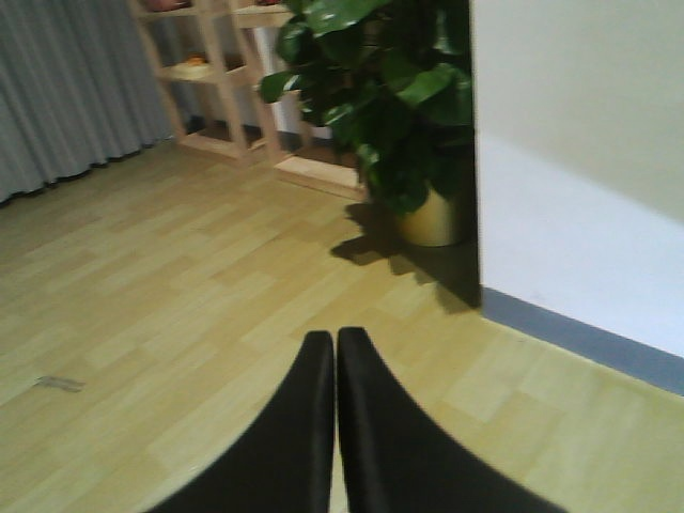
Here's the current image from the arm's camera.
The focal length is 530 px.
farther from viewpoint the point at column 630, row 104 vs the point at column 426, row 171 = The point at column 426, row 171.
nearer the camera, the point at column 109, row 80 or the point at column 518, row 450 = The point at column 518, row 450.
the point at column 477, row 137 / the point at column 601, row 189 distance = 1 foot.
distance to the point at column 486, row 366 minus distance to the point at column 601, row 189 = 1 foot.
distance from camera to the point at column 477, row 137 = 4 feet.
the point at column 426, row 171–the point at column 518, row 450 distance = 3 feet.
